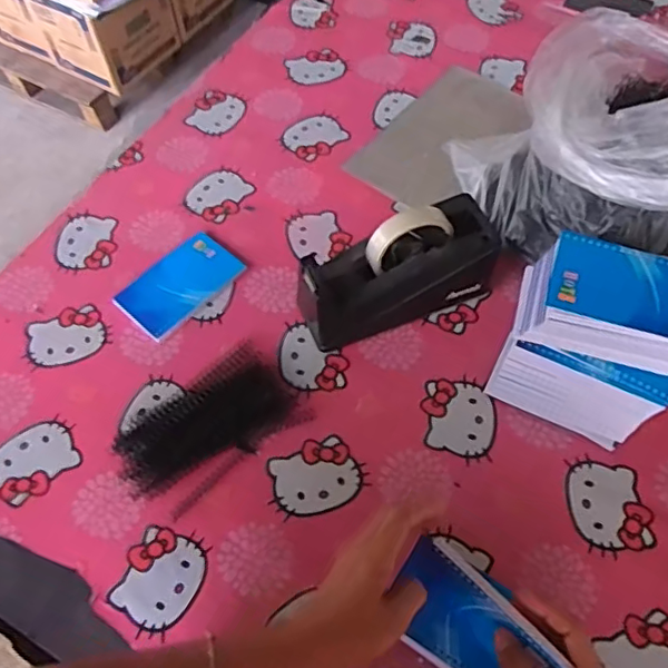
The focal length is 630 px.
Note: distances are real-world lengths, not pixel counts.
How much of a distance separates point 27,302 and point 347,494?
0.420m

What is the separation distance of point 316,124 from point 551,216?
0.373m

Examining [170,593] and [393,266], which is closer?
[170,593]

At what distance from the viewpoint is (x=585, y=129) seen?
0.592 meters

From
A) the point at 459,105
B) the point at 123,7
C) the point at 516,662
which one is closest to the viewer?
the point at 516,662

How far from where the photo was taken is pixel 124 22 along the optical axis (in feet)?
6.791

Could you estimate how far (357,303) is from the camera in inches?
24.76

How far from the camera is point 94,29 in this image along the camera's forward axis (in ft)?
6.458

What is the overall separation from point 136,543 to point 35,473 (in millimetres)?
129

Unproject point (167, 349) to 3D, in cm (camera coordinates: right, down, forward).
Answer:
(-17.9, 1.6, 68.5)

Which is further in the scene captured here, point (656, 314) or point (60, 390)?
point (60, 390)

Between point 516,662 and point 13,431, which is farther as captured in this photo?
point 13,431

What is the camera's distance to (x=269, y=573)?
566 mm

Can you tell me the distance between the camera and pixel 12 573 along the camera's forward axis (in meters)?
0.573

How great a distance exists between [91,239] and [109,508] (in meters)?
0.339

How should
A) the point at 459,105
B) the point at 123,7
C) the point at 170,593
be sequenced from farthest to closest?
the point at 123,7, the point at 459,105, the point at 170,593

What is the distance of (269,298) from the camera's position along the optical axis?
71.6 centimetres

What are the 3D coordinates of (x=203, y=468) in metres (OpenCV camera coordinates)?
(-0.125, 0.129, 0.609)

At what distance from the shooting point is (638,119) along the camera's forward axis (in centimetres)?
54.4

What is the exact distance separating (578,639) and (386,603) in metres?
0.143

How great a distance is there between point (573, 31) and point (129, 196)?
0.600 meters

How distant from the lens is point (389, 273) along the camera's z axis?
0.634 meters

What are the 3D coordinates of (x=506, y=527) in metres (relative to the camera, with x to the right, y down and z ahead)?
(0.158, 0.177, 0.577)
